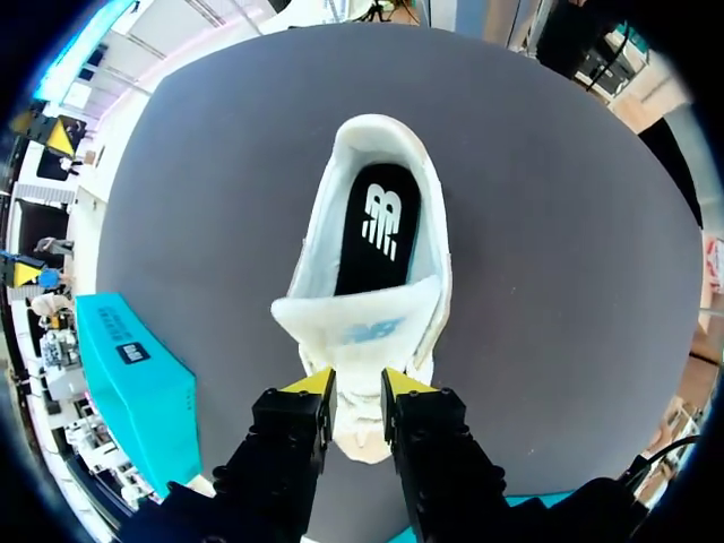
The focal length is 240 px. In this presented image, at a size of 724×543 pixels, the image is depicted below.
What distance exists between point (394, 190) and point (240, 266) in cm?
19.7

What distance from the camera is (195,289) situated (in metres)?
0.282

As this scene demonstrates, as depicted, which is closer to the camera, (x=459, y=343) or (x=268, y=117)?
(x=459, y=343)

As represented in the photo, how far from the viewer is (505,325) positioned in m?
0.202

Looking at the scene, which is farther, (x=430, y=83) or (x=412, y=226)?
(x=430, y=83)

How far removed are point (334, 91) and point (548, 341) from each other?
0.386 metres

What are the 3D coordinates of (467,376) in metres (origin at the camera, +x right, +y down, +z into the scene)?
(0.109, 0.100, 0.209)

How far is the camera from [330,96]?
0.237 m

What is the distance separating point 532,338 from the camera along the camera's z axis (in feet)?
0.637

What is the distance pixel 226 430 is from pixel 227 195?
0.354 metres

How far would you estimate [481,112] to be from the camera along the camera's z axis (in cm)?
20.0

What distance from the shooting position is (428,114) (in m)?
0.214

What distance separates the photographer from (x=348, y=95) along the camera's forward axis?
0.762 feet

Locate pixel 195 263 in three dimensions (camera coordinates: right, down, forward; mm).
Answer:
(-233, -20, 282)

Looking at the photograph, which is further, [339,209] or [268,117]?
[268,117]

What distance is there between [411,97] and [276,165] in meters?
0.180

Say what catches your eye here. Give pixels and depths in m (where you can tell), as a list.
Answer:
- black insole [379, 227]: 0.187 m
- raised white tongue [360, 324]

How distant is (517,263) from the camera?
7.82 inches
